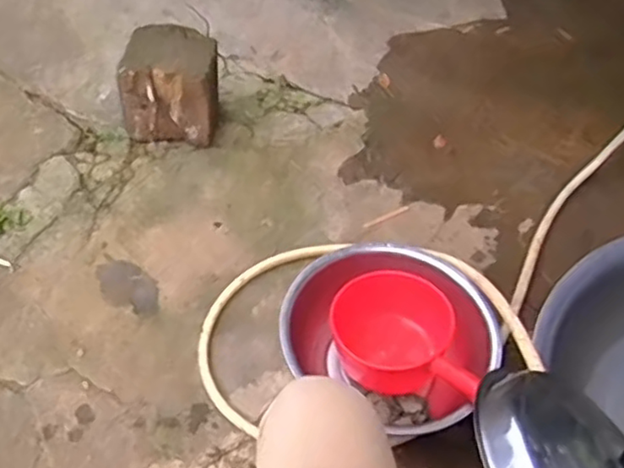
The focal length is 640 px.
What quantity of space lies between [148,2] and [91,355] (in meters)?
1.11

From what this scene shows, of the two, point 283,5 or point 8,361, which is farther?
point 283,5

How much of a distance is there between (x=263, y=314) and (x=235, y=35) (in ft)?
2.99

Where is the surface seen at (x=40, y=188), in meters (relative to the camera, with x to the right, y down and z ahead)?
(-0.580, -0.096, 1.345)

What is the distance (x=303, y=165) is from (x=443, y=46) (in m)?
0.66

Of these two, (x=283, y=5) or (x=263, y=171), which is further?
(x=283, y=5)

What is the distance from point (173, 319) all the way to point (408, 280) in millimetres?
433

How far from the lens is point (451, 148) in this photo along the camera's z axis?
5.015 feet

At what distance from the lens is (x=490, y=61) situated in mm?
1834

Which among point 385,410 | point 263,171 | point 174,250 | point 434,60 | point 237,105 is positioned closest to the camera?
point 385,410

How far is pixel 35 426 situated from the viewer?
1.04 meters

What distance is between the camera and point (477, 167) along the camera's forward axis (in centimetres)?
148.3

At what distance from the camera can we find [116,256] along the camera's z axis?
1.25m

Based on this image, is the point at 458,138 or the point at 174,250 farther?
the point at 458,138

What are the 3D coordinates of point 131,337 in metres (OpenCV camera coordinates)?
(-0.326, 0.187, 1.147)

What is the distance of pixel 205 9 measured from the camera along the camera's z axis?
5.979 ft

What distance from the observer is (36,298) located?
46.26 inches

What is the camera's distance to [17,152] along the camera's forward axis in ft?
4.58

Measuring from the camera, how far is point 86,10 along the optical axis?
1775 mm

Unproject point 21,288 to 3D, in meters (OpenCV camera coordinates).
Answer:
(-0.547, 0.103, 1.186)

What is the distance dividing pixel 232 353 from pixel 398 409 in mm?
299

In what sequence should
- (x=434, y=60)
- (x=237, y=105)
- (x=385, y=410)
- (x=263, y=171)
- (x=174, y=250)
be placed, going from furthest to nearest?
(x=434, y=60) → (x=237, y=105) → (x=263, y=171) → (x=174, y=250) → (x=385, y=410)

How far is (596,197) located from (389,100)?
0.54m
